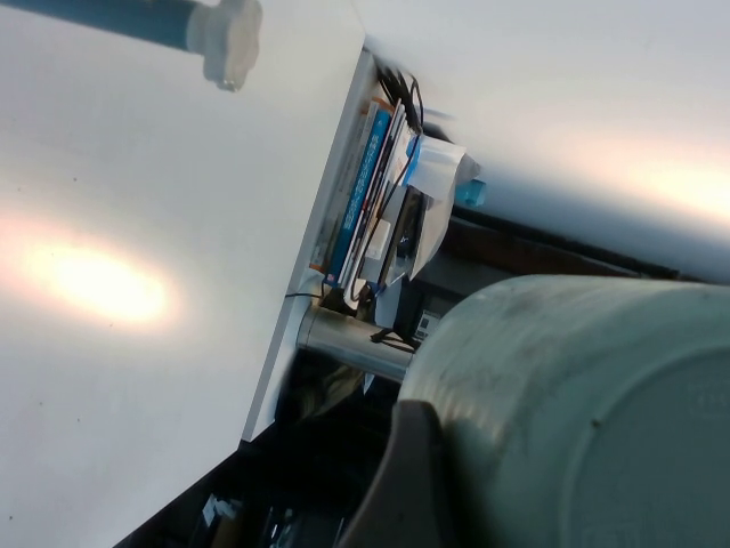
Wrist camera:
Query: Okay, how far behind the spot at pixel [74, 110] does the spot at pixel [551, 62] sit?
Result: 28.0 cm more distance.
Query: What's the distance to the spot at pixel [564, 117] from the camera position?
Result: Close to 72.6 cm.
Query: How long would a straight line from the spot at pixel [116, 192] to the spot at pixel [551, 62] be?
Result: Somewhere around 40.4 cm.
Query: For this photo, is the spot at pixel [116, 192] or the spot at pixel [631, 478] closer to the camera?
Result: the spot at pixel [631, 478]
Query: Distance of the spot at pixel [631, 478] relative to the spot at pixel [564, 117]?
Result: Best guess: 68.6 cm.
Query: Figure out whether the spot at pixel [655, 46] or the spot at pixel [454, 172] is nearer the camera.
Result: The spot at pixel [655, 46], I think.
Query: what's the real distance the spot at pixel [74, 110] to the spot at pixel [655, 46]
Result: It's about 41.5 cm.
